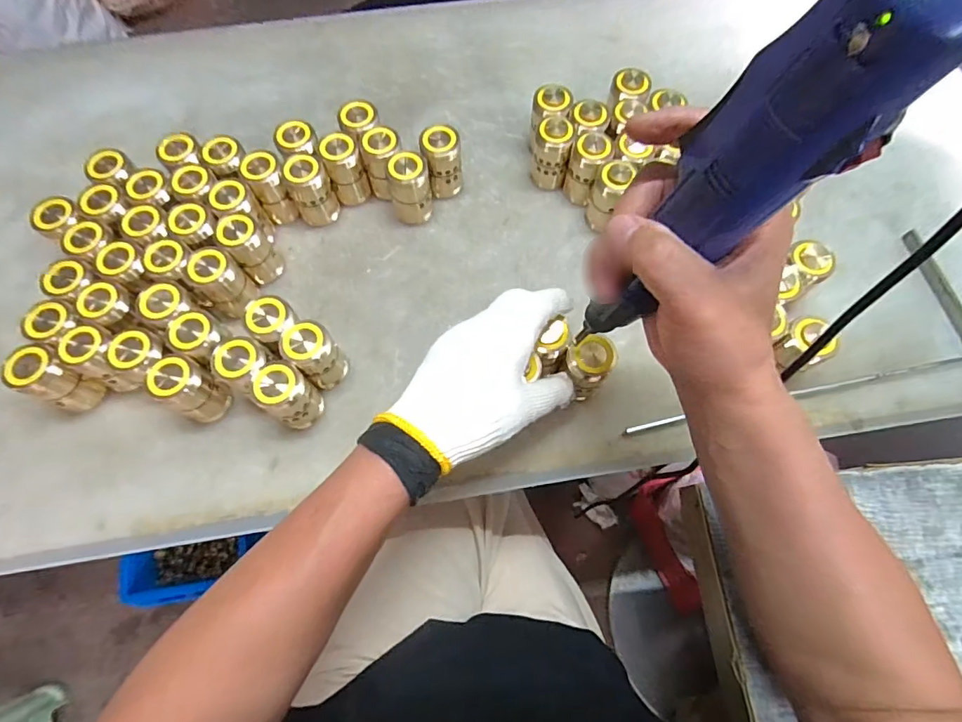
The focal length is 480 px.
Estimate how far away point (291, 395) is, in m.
0.371
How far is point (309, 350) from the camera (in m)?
0.384
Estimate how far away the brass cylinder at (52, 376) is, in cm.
39.6
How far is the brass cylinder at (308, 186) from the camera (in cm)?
46.7
